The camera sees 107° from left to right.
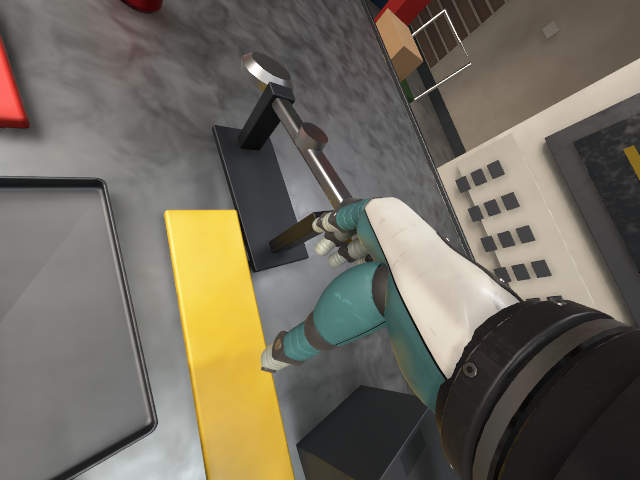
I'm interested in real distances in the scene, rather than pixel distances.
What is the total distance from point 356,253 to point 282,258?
190mm

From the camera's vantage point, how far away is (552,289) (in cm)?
127.3

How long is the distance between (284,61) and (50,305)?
60.6 cm

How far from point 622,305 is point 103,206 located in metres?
1.991

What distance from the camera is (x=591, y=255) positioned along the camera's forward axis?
121.9 cm

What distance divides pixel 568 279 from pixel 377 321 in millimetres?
1699

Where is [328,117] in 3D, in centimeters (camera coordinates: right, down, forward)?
(2.1, -30.7, 59.3)

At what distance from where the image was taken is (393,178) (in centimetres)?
70.6

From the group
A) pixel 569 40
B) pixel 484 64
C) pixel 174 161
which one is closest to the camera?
pixel 174 161

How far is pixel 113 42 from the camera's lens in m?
0.324

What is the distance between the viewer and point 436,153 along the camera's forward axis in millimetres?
3682

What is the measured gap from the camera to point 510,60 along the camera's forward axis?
3.555 meters

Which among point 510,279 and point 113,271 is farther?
point 510,279

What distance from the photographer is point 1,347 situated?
7.54 inches

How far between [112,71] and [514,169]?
1.691 m

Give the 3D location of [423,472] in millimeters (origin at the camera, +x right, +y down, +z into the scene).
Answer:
(113, 253, 257)

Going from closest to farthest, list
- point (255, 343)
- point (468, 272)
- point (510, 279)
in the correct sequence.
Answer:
point (468, 272) → point (255, 343) → point (510, 279)

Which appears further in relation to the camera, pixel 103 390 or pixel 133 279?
pixel 133 279

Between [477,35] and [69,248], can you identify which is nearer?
[69,248]

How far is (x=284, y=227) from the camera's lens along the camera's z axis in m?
0.390

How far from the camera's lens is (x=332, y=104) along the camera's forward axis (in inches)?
24.54

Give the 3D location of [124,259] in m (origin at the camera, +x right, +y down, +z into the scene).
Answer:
(-0.214, 0.021, 0.259)
